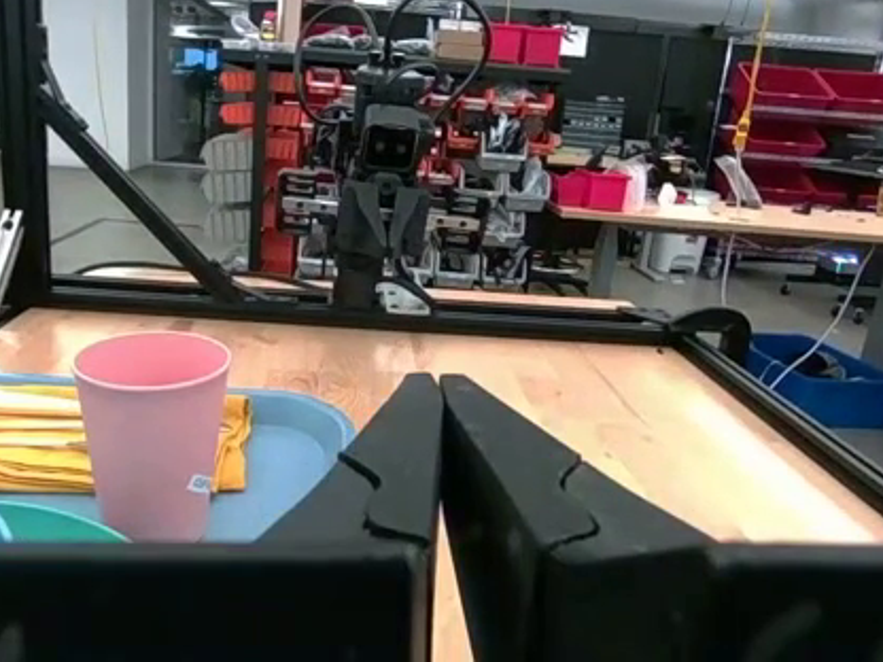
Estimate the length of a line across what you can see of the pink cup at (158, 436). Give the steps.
Physical size ≈ 6.3 cm
Edge pixels: (88, 436), (217, 436)
Size in the image = 217 − 88 = 129 px
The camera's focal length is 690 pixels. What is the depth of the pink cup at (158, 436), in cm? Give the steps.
Depth = focal length × physical size / size in the image = 690 × 6.3 / 129 = 33.7 cm
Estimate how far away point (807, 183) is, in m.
3.574
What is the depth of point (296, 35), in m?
2.682
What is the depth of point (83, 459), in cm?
43.9
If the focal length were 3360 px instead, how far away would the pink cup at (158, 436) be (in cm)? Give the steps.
Depth = focal length × physical size / size in the image = 3360 × 6.3 / 129 = 164.1 cm
